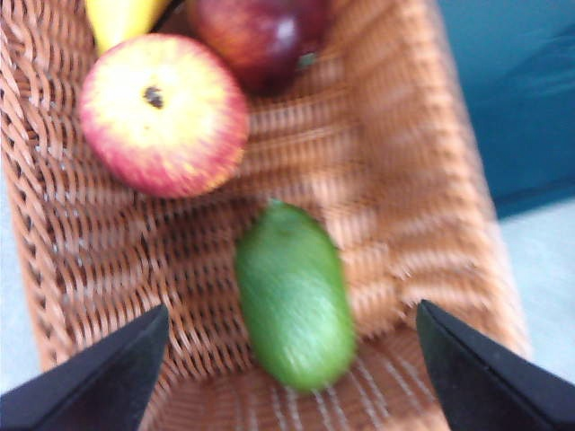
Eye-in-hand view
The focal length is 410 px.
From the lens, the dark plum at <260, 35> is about 7.1 inches away.
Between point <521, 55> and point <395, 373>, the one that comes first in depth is point <395, 373>.
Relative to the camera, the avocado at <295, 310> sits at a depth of 6.7 inches.
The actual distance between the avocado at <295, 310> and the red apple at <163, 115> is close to 3.7 inches.
